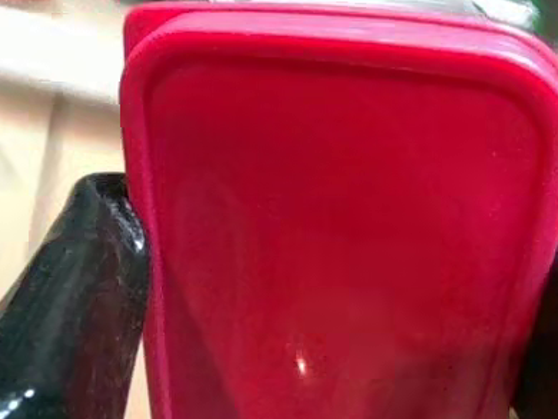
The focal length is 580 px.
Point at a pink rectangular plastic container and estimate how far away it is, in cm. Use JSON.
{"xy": [351, 176], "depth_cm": 7.6}
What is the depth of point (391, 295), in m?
0.080
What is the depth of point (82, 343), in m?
0.060
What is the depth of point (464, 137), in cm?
7.0
